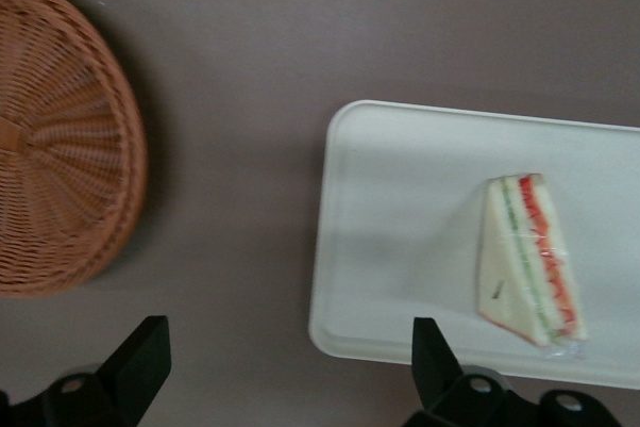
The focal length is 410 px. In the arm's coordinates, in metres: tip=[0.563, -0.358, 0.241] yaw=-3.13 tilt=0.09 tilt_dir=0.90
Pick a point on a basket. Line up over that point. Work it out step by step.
Basket: pixel (65, 152)
Going straight down, the gripper lands at: (325, 187)
Gap right in the picture ≈ -0.242 m
Gap up in the picture ≈ 0.036 m
Picture right, in the arm's axes = (cos(yaw), sin(yaw)) = (cos(-3.13), sin(-3.13)) = (-1.000, -0.012)
Picture up, in the arm's axes = (-sin(yaw), cos(yaw)) = (0.012, -1.000)
Move = gap right * picture right + gap up * picture up = -0.242 * (-1.000, -0.012) + 0.036 * (0.012, -1.000) = (0.242, -0.033) m
New position = tip + move = (0.563, -0.358) + (0.242, -0.033) = (0.805, -0.391) m
Length of the move = sqrt(0.242^2 + (-0.033)^2) = 0.244 m
Lined up before the move (within 0.02 m)? 0.244 >= 0.02, so no
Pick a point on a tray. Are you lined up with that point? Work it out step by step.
Tray: pixel (408, 167)
Going straight down, the gripper lands at: (325, 187)
Gap right in the picture ≈ 0.078 m
Gap up in the picture ≈ 0.017 m
Picture right, in the arm's axes = (cos(yaw), sin(yaw)) = (cos(-3.13), sin(-3.13)) = (-1.000, -0.012)
Picture up, in the arm's axes = (-sin(yaw), cos(yaw)) = (0.012, -1.000)
Move = gap right * picture right + gap up * picture up = 0.078 * (-1.000, -0.012) + 0.017 * (0.012, -1.000) = (-0.078, -0.018) m
New position = tip + move = (0.563, -0.358) + (-0.078, -0.018) = (0.485, -0.376) m
Length of the move = sqrt((-0.078)^2 + (-0.018)^2) = 0.080 m
Lined up (within 0.02 m)? 0.080 >= 0.02, so no
